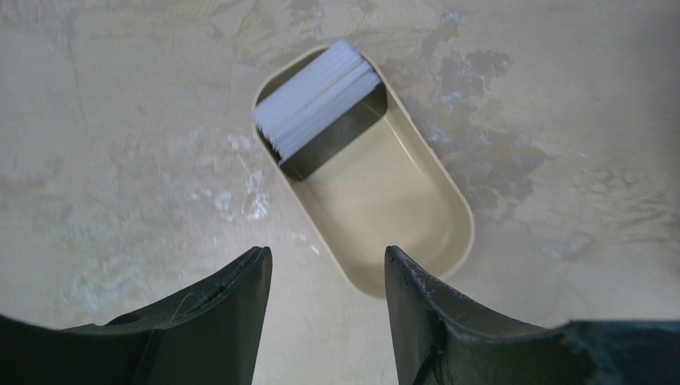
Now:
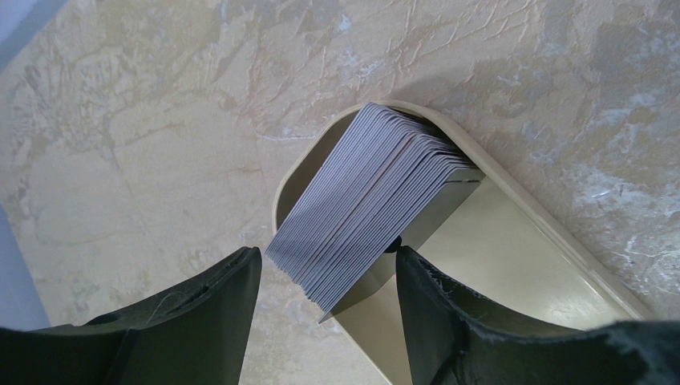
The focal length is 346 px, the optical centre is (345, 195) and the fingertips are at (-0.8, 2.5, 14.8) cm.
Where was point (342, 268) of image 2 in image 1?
[297, 133]
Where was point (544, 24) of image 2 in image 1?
[422, 48]
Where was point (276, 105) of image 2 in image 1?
[256, 46]
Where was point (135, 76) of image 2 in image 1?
out of view
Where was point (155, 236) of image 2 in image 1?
[91, 124]
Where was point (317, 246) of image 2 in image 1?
[287, 117]
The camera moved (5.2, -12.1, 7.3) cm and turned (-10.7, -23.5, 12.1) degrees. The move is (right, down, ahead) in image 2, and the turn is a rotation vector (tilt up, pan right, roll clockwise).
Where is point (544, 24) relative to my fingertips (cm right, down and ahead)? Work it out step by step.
Match in image 1: (422, 48)
Lens distortion: small
Without the rotation = (422, 48) rotated by (10.7, 23.5, -12.1) degrees = (562, -112)
Disparity in y = -112 - 24 = -136 px
Pixels from centre = -112 - 195 = -307 px
Depth = (focal length * move down - pixels from centre * move ahead) / disparity = (346 * (-12.1) - (-307) * 7.3) / (-136) = (-4186.6 - (-2241.1)) / (-136) = -1945.5 / (-136) = 14.3 cm
Right of the camera ≈ 8.4 cm
Down from the camera ≈ -7.2 cm
From the fingertips = (right, down, depth) - fingertips = (8.4, -7.2, 14.3) - (-0.8, 2.5, 14.8) = (9.2, -9.7, -0.5) cm
Between the fingers? no
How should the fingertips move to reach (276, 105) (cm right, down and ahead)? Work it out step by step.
Match in image 1: (256, 46)
Lens distortion: small
Without the rotation = (256, 46) rotated by (10.7, 23.5, -12.1) degrees = (360, -21)
Disparity in y = -21 - 105 = -126 px
Pixels from centre = -21 - 195 = -216 px
Depth = (focal length * move down - pixels from centre * move ahead) / disparity = (346 * (-12.1) - (-216) * 7.3) / (-126) = (-4186.6 - (-1576.8)) / (-126) = -2609.8 / (-126) = 20.7 cm
Right of the camera = (x - centre x) * depth / focal length = (276 - 345) * 20.7 / 346 = -4.1 cm
Down from the camera = (y - centre y) * depth / focal length = (105 - 195) * 20.7 / 346 = -5.4 cm
From the fingertips = (right, down, depth) - fingertips = (-4.1, -5.4, 20.7) - (-0.8, 2.5, 14.8) = (-3.3, -7.9, 5.9) cm
Between the fingers? no
